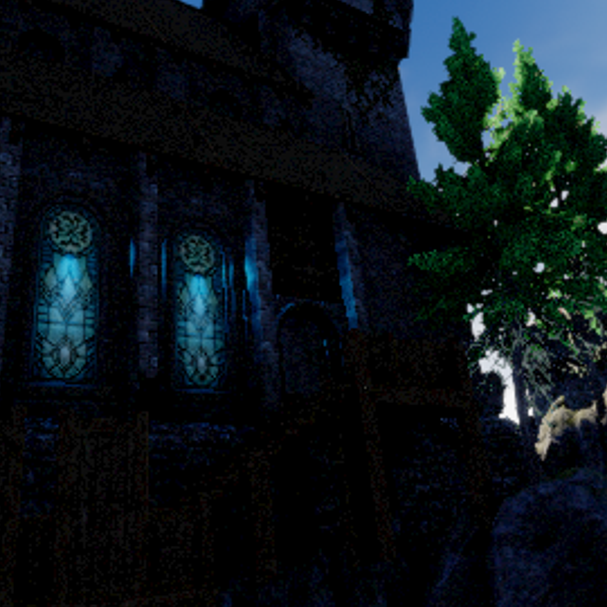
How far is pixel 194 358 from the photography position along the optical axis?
16021mm

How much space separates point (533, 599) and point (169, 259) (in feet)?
32.2

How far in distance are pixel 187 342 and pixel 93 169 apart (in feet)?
14.2

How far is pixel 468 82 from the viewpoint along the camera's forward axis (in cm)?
2016

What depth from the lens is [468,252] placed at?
734 inches

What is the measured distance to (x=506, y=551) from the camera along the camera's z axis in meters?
14.7

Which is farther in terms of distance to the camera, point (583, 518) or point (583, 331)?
point (583, 331)

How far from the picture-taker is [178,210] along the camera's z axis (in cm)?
1679

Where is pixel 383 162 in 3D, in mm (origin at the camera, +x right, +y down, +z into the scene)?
(3104, -5510, 27111)

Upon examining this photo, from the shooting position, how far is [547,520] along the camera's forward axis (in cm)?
1475

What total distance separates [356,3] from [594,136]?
11.2 metres

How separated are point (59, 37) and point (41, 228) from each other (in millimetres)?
7997

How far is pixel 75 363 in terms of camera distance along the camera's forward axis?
14.4 metres

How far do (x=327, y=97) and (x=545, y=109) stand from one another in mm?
7966

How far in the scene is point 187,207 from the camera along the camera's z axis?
16962 mm

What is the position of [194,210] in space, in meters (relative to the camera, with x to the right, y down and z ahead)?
(-2.58, -2.31, 17.08)

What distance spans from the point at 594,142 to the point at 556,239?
7952mm

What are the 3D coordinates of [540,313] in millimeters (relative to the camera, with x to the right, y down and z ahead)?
(6047, 135, 18494)

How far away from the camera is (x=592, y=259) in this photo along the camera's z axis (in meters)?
23.5
